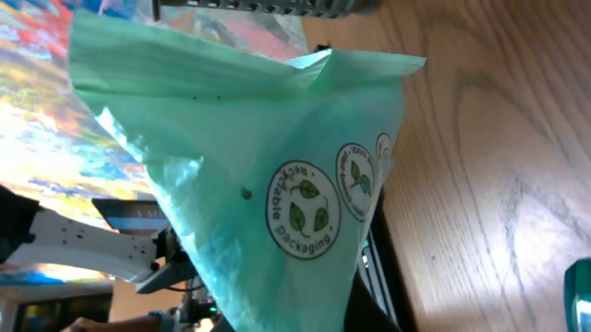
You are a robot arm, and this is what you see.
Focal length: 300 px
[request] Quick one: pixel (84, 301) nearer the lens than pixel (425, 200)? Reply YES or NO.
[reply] NO
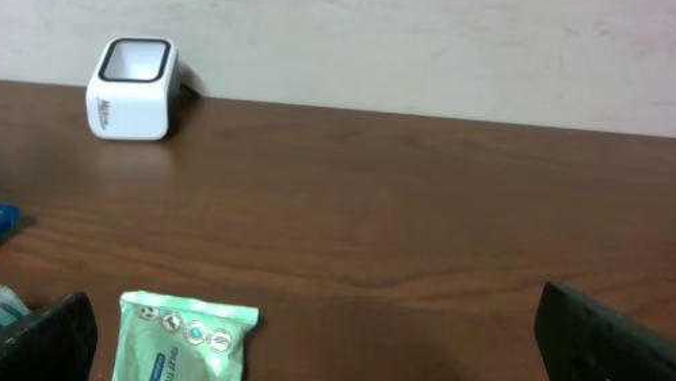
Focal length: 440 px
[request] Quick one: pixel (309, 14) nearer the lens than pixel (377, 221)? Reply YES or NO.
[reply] NO
